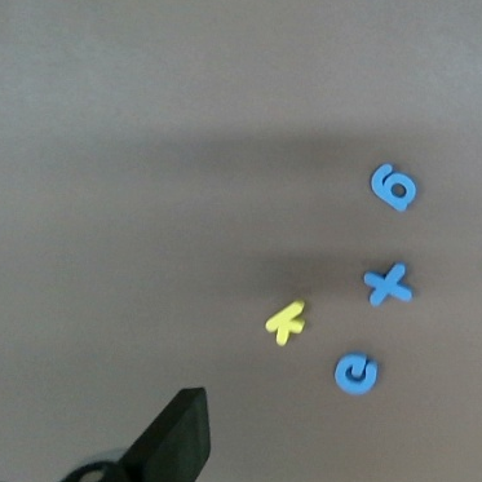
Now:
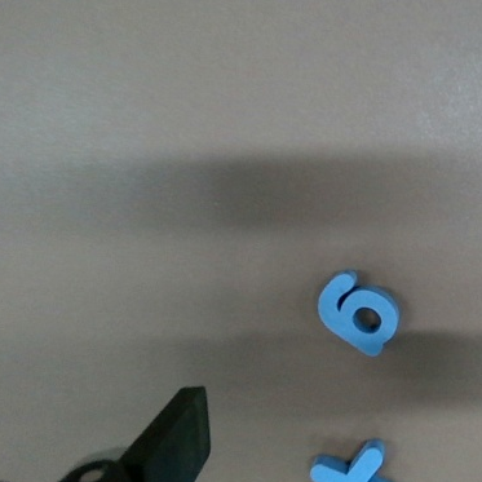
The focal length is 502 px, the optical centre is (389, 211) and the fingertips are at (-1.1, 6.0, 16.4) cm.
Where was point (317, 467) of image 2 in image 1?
[367, 274]
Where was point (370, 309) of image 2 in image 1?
[400, 184]
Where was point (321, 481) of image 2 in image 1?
[369, 282]
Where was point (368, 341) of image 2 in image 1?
[398, 202]
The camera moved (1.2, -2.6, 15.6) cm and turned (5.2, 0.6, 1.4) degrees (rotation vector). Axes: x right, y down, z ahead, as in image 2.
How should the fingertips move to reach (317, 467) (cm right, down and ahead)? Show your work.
Match in image 1: (367, 274)
Lens distortion: small
With the camera's turn undone = (367, 274) rotated by (-5.2, -0.6, -1.4) degrees = (363, 322)
Parallax in y = 322 − 467 = -145 px
Pixels from centre = 322 − 211 = 111 px
Depth = (focal length × move down − pixels from centre × move ahead) ÷ parallax = (502 × (-2.6) − 111 × 15.6) ÷ (-145) = (-1305.2 − 1731.6) ÷ (-145) = -3036.8 ÷ (-145) = 20.9 cm
Right of the camera = (x − centre x) × depth ÷ focal length = (317 − 389) × 20.9 ÷ 502 = -3.0 cm
Down from the camera = (y − centre y) × depth ÷ focal length = (467 − 211) × 20.9 ÷ 502 = 10.7 cm
Offset = (right, down, depth) − fingertips = (-3.0, 10.7, 20.9) − (-1.1, 6.0, 16.4) = (-1.9, 4.7, 4.5) cm
Is that point where the fingertips would close? no
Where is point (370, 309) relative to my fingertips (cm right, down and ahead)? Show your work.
Match in image 1: (400, 184)
Lens distortion: small
With the camera's turn undone = (400, 184) rotated by (-5.2, -0.6, -1.4) degrees = (395, 229)
Parallax in y = 229 − 309 = -80 px
Pixels from centre = 229 − 211 = 18 px
Depth = (focal length × move down − pixels from centre × move ahead) ÷ parallax = (502 × (-2.6) − 18 × 15.6) ÷ (-80) = (-1305.2 − 280.8) ÷ (-80) = -1586 ÷ (-80) = 19.8 cm
Right of the camera = (x − centre x) × depth ÷ focal length = (370 − 389) × 19.8 ÷ 502 = -0.7 cm
Down from the camera = (y − centre y) × depth ÷ focal length = (309 − 211) × 19.8 ÷ 502 = 3.9 cm
Offset = (right, down, depth) − fingertips = (-0.7, 3.9, 19.8) − (-1.1, 6.0, 16.4) = (0.4, -2.1, 3.4) cm
Is that point where the fingertips would close? no
